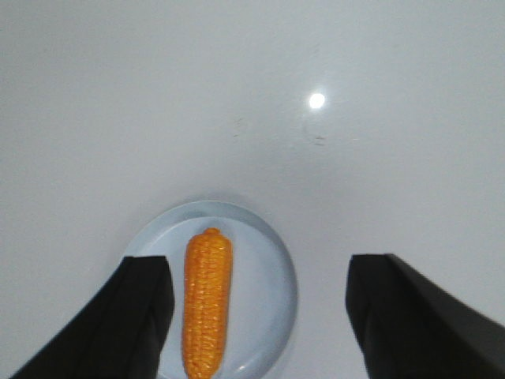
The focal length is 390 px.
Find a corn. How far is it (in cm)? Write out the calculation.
Location: (209, 256)
Edge pixels: (185, 302), (227, 304)
Size in the image = √((227 - 185)² + (304 - 302)²) = 42 px
Physical size ≈ 3.9 cm
Distance from the camera = focal length × physical size / size in the image = 390 × 3.9 / 42 = 36.2 cm
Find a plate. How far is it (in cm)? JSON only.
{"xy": [263, 296], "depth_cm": 37.6}
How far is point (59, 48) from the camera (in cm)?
48.3
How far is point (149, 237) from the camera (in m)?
0.403
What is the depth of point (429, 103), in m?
0.409
